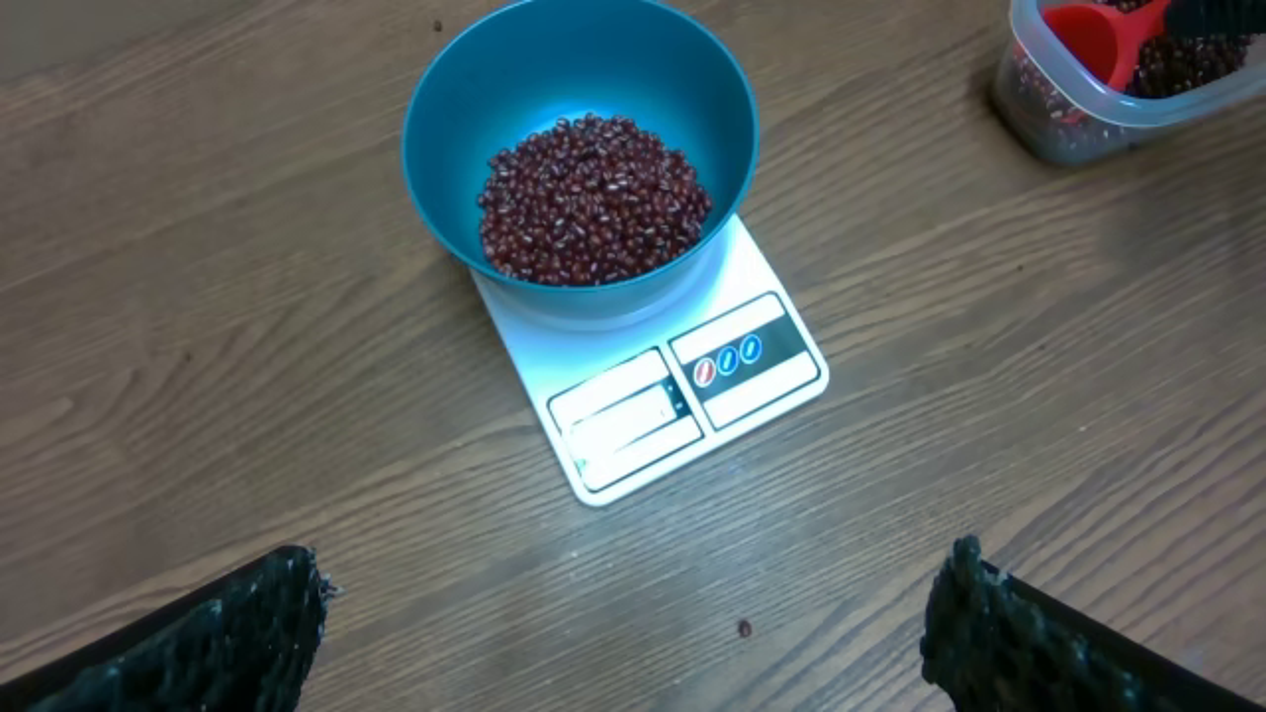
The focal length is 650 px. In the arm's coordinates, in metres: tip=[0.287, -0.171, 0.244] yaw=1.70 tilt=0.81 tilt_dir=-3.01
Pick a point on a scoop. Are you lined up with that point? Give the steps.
Scoop: pixel (1104, 32)
Going straight down, the gripper lands at: (636, 593)
Gap right in the image ≈ 0.254 m
Gap up in the image ≈ 0.288 m
Image right, in the arm's axes = (cos(yaw), sin(yaw)) = (cos(1.70), sin(1.70)) = (-0.129, 0.992)
Image up, in the arm's axes = (-sin(yaw), cos(yaw)) = (-0.992, -0.129)
Move = gap right * image right + gap up * image up = 0.254 * (-0.129, 0.992) + 0.288 * (-0.992, -0.129) = (-0.318, 0.215) m
Goal = tip + move = (0.287, -0.171) + (-0.318, 0.215) = (-0.031, 0.044) m
Distance to move = sqrt((-0.318)^2 + 0.215^2) = 0.384 m
Lined up (within 0.02 m)? 0.384 >= 0.02, so no
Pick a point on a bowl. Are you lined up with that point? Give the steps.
Bowl: pixel (560, 58)
Going straight down, the gripper lands at: (636, 593)
Gap right in the image ≈ -0.043 m
Gap up in the image ≈ 0.275 m
Image right, in the arm's axes = (cos(yaw), sin(yaw)) = (cos(1.70), sin(1.70)) = (-0.129, 0.992)
Image up, in the arm's axes = (-sin(yaw), cos(yaw)) = (-0.992, -0.129)
Move = gap right * image right + gap up * image up = -0.043 * (-0.129, 0.992) + 0.275 * (-0.992, -0.129) = (-0.267, -0.078) m
Goal = tip + move = (0.287, -0.171) + (-0.267, -0.078) = (0.020, -0.249) m
Distance to move = sqrt((-0.267)^2 + (-0.078)^2) = 0.278 m
Lined up (within 0.02 m)? 0.278 >= 0.02, so no
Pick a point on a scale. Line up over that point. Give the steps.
Scale: pixel (661, 378)
Going straight down, the gripper lands at: (636, 593)
Gap right in the image ≈ 0.012 m
Gap up in the image ≈ 0.109 m
Image right, in the arm's axes = (cos(yaw), sin(yaw)) = (cos(1.70), sin(1.70)) = (-0.129, 0.992)
Image up, in the arm's axes = (-sin(yaw), cos(yaw)) = (-0.992, -0.129)
Move = gap right * image right + gap up * image up = 0.012 * (-0.129, 0.992) + 0.109 * (-0.992, -0.129) = (-0.110, -0.002) m
Goal = tip + move = (0.287, -0.171) + (-0.110, -0.002) = (0.177, -0.173) m
Distance to move = sqrt((-0.110)^2 + (-0.002)^2) = 0.110 m
Lined up before the move (within 0.02 m)? 0.110 >= 0.02, so no
